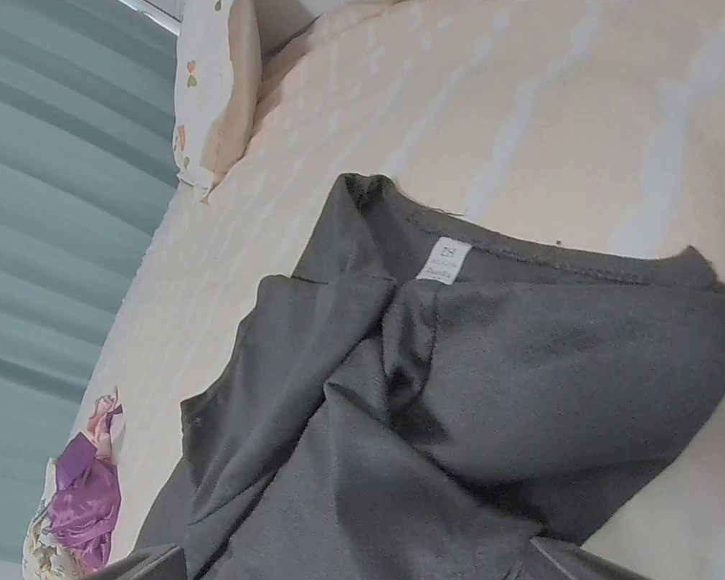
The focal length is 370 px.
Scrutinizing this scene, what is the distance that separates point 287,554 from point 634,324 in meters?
0.155

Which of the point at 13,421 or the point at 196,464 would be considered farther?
the point at 13,421

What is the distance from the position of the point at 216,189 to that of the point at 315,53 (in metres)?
0.253

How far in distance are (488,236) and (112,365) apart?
937 millimetres

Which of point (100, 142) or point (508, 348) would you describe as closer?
point (508, 348)

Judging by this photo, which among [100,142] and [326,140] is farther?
[100,142]

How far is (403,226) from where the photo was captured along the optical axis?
195 millimetres

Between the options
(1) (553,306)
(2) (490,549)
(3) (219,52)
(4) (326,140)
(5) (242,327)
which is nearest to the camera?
(2) (490,549)

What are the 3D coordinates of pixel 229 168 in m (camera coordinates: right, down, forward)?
(-0.207, -0.197, 0.566)

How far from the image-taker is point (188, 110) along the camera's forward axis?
0.567 meters

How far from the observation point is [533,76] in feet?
0.599

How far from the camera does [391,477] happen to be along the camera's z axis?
10.8cm

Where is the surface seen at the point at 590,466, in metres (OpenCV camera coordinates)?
(0.059, 0.042, 0.079)

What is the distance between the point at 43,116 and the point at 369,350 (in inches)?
66.00

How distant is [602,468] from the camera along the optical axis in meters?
0.079

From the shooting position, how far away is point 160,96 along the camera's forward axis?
130.5 centimetres

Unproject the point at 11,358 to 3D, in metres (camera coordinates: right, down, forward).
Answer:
(-1.571, 0.228, 1.230)

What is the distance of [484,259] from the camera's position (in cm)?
15.1

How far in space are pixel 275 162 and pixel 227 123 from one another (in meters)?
0.197

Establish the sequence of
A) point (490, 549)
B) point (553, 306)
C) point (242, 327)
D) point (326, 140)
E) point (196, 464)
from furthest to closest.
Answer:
point (326, 140) > point (242, 327) > point (196, 464) > point (553, 306) > point (490, 549)

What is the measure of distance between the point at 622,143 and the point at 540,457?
123 mm

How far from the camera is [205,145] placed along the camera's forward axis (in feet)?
1.785

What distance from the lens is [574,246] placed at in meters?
0.127
